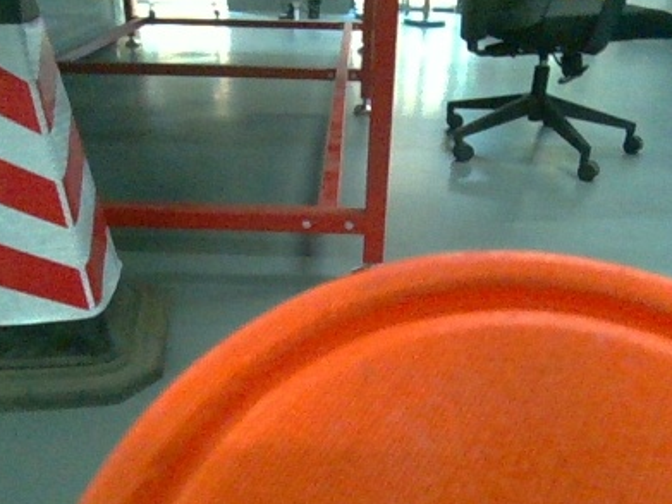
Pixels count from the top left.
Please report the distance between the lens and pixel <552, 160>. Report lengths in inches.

Approximately 85.9 inches.

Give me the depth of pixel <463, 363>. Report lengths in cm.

Approximately 9.6 centimetres.

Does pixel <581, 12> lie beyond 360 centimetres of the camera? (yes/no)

No.

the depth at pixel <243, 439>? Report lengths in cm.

Approximately 9.3 centimetres.

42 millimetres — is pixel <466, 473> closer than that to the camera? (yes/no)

No.

